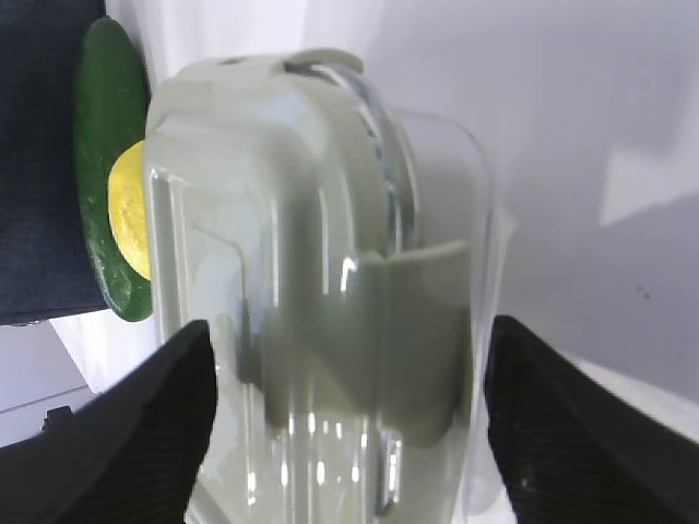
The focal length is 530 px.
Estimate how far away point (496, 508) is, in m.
0.151
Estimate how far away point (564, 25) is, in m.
0.113
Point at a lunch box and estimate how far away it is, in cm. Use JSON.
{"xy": [316, 218], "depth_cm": 9.1}
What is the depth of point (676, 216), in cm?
10.2
